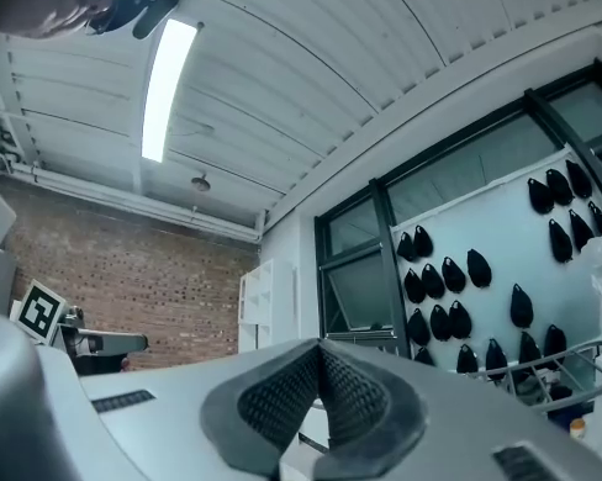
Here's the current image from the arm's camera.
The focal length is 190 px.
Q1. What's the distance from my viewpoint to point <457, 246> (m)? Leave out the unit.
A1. 1.10

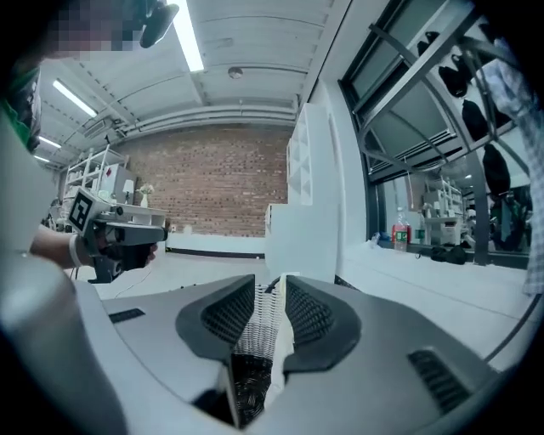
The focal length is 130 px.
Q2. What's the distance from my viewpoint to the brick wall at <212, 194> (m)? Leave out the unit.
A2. 2.10

